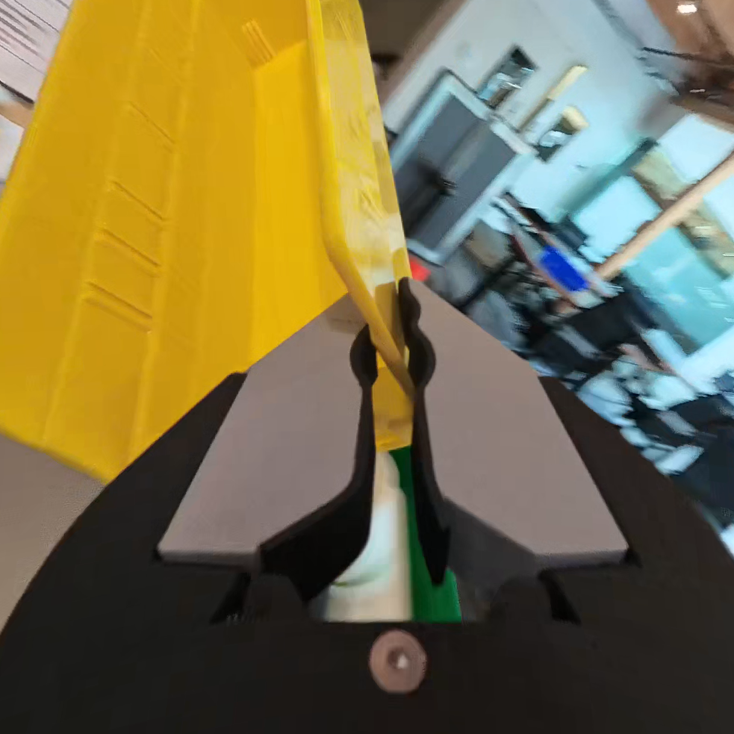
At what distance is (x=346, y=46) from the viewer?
149 mm

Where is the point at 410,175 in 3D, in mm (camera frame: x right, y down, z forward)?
(87, -369, 891)

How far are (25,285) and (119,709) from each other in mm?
131

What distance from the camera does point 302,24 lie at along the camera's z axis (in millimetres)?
282

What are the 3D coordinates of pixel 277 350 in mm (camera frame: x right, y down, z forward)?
(-18, -4, 103)

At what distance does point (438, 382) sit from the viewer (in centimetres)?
9.4

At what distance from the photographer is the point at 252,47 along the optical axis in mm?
288

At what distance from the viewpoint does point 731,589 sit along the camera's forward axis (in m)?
0.060

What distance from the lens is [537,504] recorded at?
71mm

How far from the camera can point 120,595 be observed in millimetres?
63

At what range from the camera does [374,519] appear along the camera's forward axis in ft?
1.457

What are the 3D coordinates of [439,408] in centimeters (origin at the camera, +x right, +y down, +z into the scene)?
(1.3, 0.7, 8.7)

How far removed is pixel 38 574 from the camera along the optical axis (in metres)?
0.066
